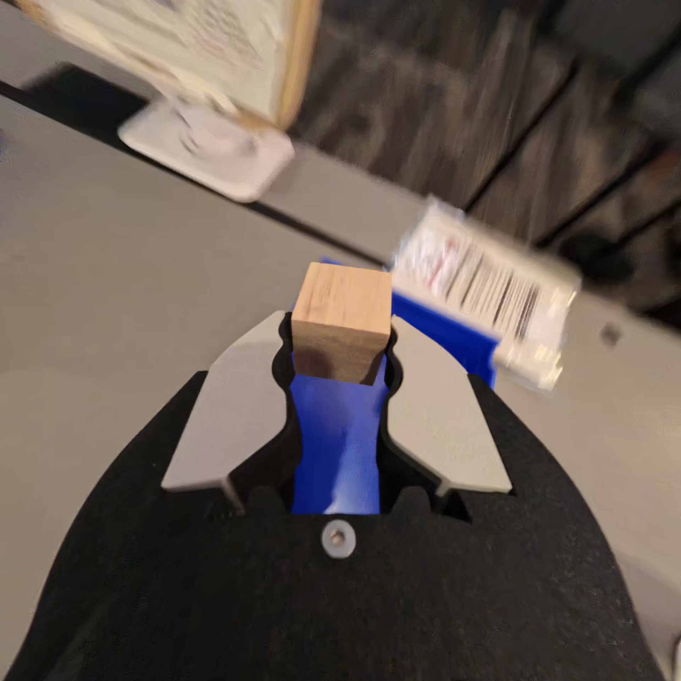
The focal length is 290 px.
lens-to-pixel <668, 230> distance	183.7 cm
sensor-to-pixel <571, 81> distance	65.5 cm
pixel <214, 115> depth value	48.0 cm
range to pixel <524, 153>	188.1 cm
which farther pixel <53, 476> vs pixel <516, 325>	Pixel <516, 325>
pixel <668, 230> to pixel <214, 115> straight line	271.0 cm
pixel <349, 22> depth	212.8 cm
